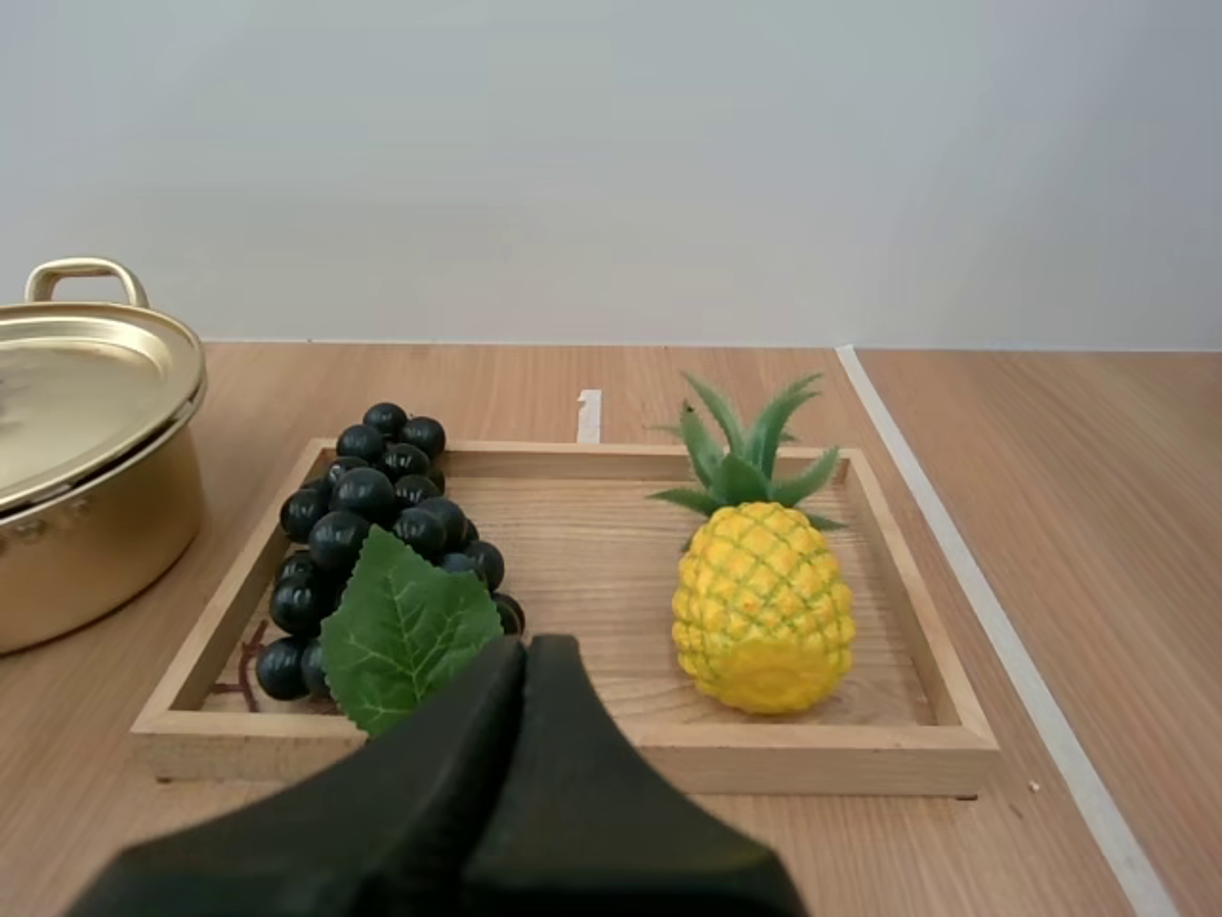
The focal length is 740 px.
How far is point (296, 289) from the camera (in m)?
0.465
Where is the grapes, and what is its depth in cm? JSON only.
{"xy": [373, 507], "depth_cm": 25.0}
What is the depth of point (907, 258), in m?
0.453
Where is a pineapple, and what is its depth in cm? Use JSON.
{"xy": [762, 608], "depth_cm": 21.6}
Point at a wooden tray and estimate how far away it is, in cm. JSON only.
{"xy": [716, 759], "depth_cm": 22.4}
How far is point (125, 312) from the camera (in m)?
0.340
